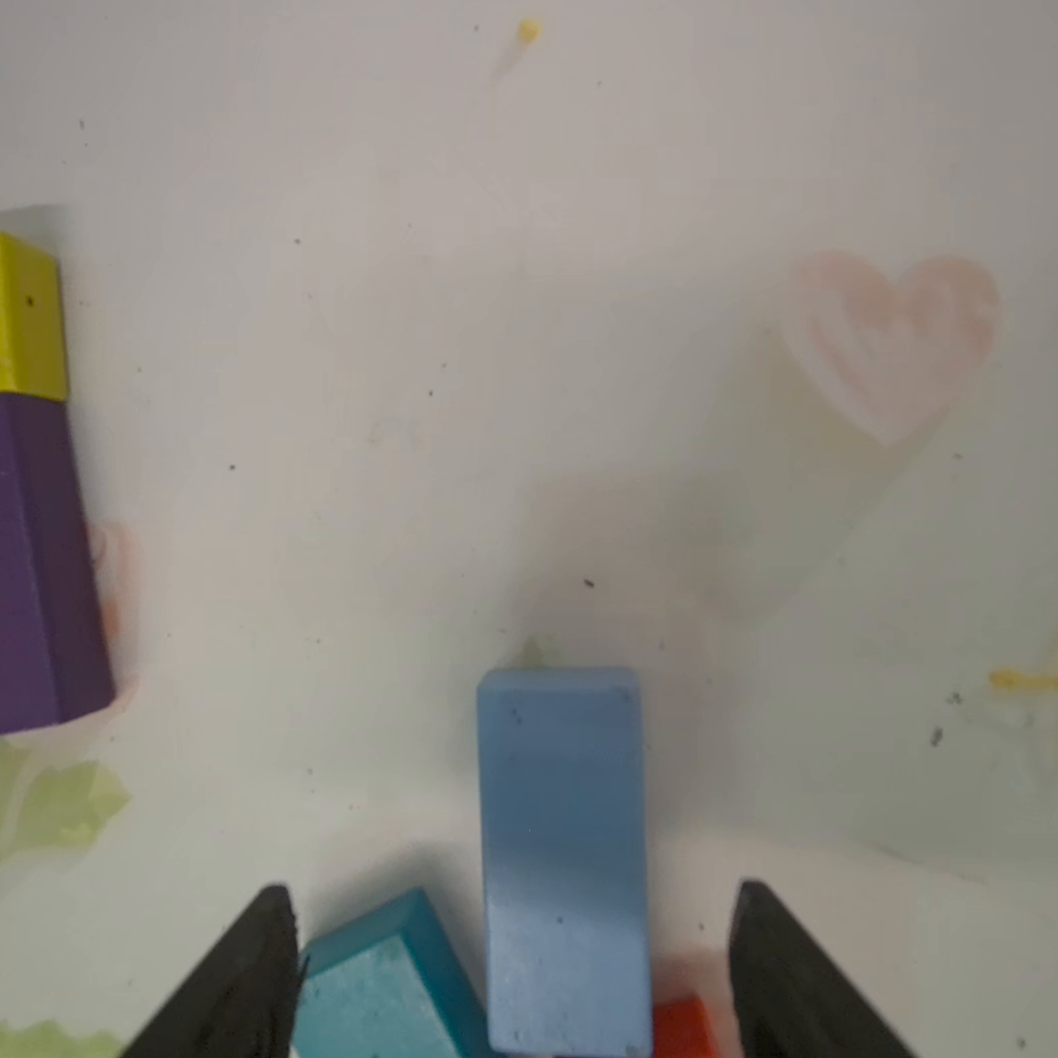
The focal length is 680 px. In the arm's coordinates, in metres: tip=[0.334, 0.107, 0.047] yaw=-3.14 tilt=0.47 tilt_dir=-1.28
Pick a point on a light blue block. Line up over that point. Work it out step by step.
Light blue block: at (559, 723)
Spot straight below the gripper: (535, 821)
Offset right in the image ≈ 0.004 m
Offset up in the image ≈ 0.017 m
Image right, in the arm's axes = (cos(yaw), sin(yaw)) = (cos(-3.14), sin(-3.14)) = (-1.000, -0.002)
Image up, in the arm's axes = (-sin(yaw), cos(yaw)) = (0.002, -1.000)
Move = offset right · image right + offset up · image up = 0.004 · (-1.000, -0.002) + 0.017 · (0.002, -1.000) = (-0.004, -0.017) m
New position = tip + move = (0.334, 0.107) + (-0.004, -0.017) = (0.330, 0.090) m
Distance to move = √((-0.004)² + (-0.017)²) = 0.017 m
Lined up already (within 0.02 m)? 0.017 < 0.02, so yes
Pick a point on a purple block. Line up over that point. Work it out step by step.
Purple block: at (6, 613)
Spot straight below the gripper: (535, 821)
Offset right in the image ≈ -0.103 m
Offset up in the image ≈ 0.032 m
Image right, in the arm's axes = (cos(yaw), sin(yaw)) = (cos(-3.14), sin(-3.14)) = (-1.000, -0.002)
Image up, in the arm's axes = (-sin(yaw), cos(yaw)) = (0.002, -1.000)
Move = offset right · image right + offset up · image up = -0.103 · (-1.000, -0.002) + 0.032 · (0.002, -1.000) = (0.103, -0.032) m
New position = tip + move = (0.334, 0.107) + (0.103, -0.032) = (0.437, 0.075) m
Distance to move = √(0.103² + (-0.032)²) = 0.108 m
Lined up already (within 0.02 m)? 0.108 ≥ 0.02, so no
